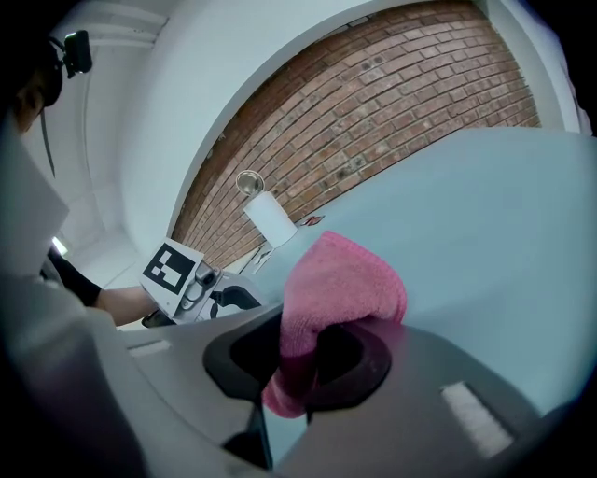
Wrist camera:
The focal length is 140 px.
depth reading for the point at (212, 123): 51 centimetres
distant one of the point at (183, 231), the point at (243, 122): the point at (183, 231)
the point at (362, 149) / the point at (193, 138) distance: 87 centimetres
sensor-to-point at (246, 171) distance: 55 centimetres
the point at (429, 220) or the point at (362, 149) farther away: the point at (362, 149)
